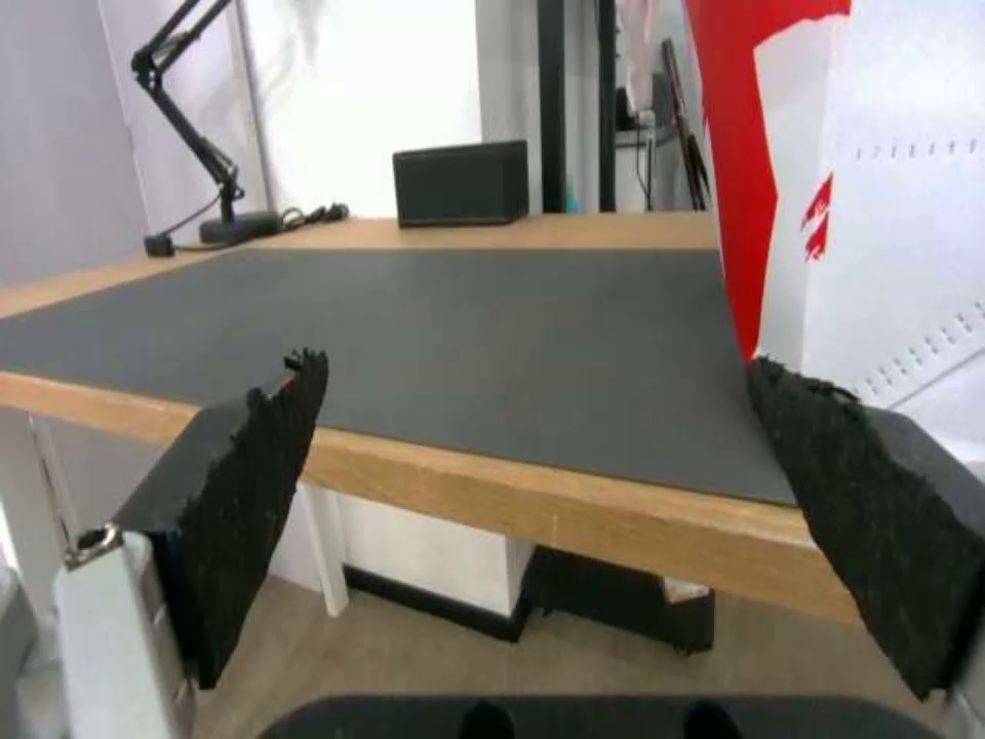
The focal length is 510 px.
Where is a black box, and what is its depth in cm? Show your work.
Position in the image: (452, 186)
Endpoints: (396, 191), (527, 180)
Size in pixels = √((527 - 396)² + (191 - 180)²) = 131 px
Physical size ≈ 22.4 cm
Depth = focal length × physical size / size in pixels = 510 × 22.4 / 131 = 87.2 cm
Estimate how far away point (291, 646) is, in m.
1.264
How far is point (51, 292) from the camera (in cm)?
68.6
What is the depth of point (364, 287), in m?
0.564
